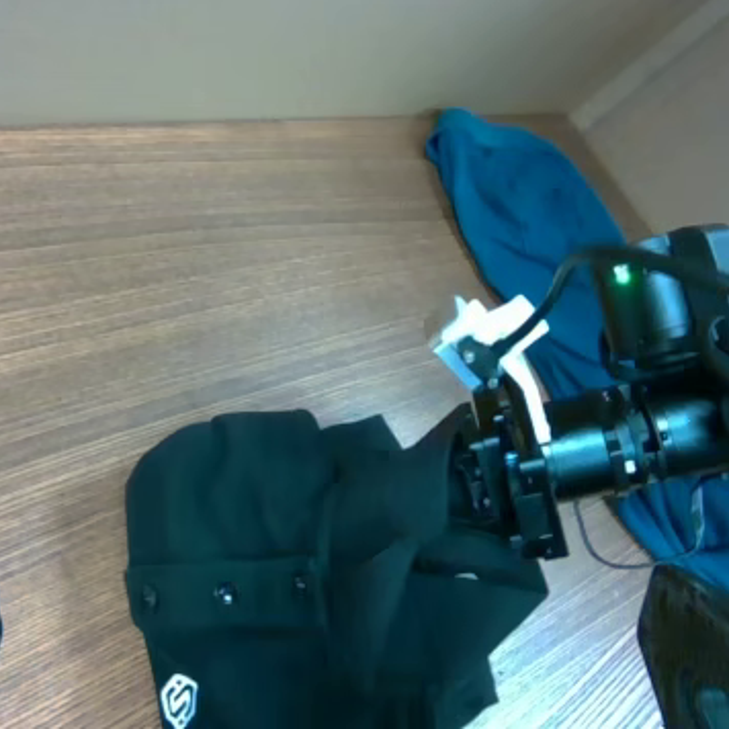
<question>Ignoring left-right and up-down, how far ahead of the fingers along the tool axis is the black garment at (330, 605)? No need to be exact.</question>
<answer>The black garment at (330, 605): 19 centimeters.</answer>
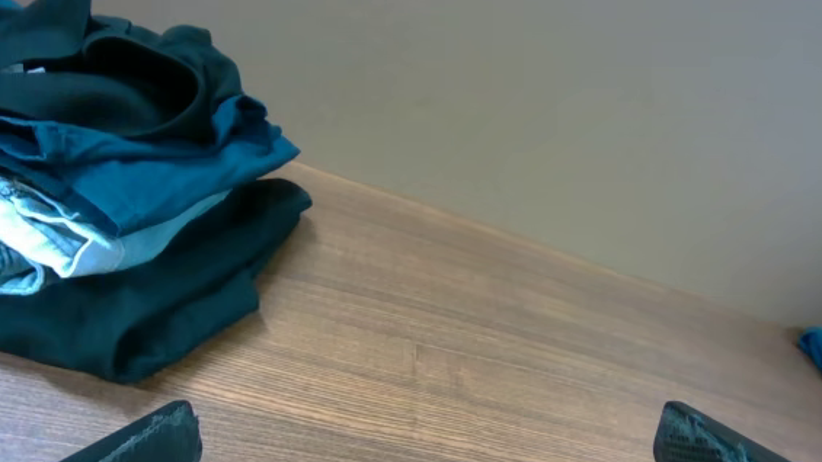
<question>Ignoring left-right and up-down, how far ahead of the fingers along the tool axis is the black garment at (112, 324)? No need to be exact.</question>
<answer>The black garment at (112, 324): 13 centimeters.</answer>
